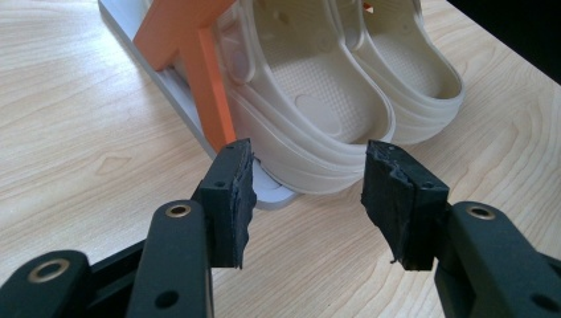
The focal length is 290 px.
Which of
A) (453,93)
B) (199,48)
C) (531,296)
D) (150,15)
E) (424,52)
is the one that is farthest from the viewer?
(424,52)

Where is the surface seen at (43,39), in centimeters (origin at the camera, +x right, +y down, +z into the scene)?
(-18.6, -9.4, 22.3)

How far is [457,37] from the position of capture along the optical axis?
437 mm

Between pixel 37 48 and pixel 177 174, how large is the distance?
5.96 inches

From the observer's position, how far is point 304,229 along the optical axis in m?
0.197

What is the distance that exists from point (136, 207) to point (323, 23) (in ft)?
0.584

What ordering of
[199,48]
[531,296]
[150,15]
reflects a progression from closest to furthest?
1. [531,296]
2. [199,48]
3. [150,15]

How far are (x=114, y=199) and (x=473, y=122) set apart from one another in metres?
0.360

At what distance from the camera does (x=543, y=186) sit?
11.67 inches

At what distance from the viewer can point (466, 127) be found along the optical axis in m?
0.316

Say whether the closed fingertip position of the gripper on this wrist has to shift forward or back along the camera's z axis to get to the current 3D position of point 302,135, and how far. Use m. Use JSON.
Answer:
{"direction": "forward", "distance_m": 0.052}

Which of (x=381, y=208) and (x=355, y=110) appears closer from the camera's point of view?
(x=381, y=208)

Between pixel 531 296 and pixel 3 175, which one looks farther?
pixel 3 175

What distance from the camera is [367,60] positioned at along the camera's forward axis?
8.63 inches

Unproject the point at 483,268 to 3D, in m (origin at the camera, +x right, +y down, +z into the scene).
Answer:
(0.038, 0.020, 0.053)

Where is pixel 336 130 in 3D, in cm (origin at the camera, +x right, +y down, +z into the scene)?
(3.8, -1.9, 19.5)

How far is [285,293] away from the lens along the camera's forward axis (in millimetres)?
171

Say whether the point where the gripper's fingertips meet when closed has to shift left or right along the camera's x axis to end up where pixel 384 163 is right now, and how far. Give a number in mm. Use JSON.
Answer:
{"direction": "right", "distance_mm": 22}

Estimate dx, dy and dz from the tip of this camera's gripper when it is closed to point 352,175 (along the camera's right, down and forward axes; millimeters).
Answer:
(34, 8, 65)

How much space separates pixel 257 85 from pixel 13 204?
152 mm

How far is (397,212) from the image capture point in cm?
8.1

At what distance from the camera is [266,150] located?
0.605ft

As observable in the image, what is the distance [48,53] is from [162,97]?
9.0 centimetres

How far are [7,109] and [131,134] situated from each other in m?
0.077

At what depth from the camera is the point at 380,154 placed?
0.094 meters

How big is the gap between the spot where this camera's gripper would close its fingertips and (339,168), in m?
0.062
